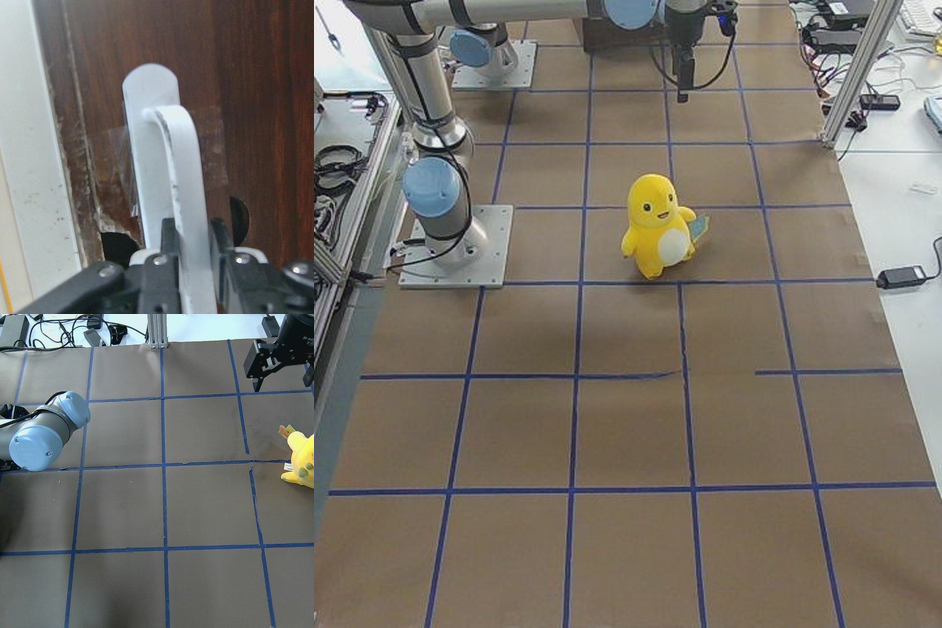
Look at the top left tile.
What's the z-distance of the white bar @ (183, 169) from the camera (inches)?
The distance from the camera to the white bar @ (183, 169) comes out to 5.3 inches.
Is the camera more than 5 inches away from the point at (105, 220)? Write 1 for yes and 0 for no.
1
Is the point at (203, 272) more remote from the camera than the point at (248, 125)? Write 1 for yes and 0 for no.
0
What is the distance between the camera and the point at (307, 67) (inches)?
The point at (307, 67) appears at a camera distance of 8.2 inches.
